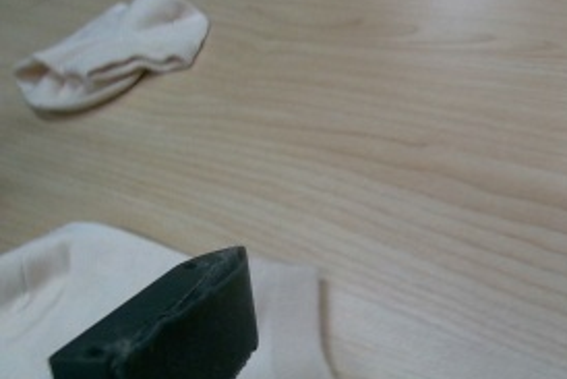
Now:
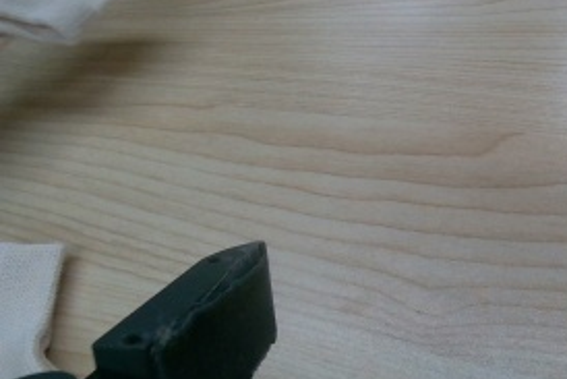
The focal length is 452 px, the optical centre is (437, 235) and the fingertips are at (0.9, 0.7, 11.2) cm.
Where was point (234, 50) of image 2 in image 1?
[434, 90]
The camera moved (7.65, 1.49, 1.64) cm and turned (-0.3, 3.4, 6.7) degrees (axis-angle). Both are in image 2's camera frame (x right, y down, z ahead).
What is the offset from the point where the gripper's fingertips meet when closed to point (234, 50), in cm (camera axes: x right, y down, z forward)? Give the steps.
Match in image 1: (434, 90)
Lens distortion: small
With the camera's turn undone = (434, 90) rotated by (0.3, -3.4, -6.7) degrees = (390, 90)
Shift in x = 390 - 234 = 156 px
Pixels from centre = 390 - 437 = -47 px
Depth = (focal length * move right - pixels from centre * move ahead) / shift = (452 * 7.65 - (-47) * 1.64) / 156 = (3457.8 - (-77.08)) / 156 = 3534.88 / 156 = 22.7 cm
Right of the camera ~ -10.3 cm
Down from the camera ~ -9.4 cm
From the fingertips = (right, down, depth) - fingertips = (-10.3, -9.4, 22.7) - (0.9, 0.7, 11.2) = (-11.2, -10.1, 11.5) cm
Is that point where the fingertips would close? no
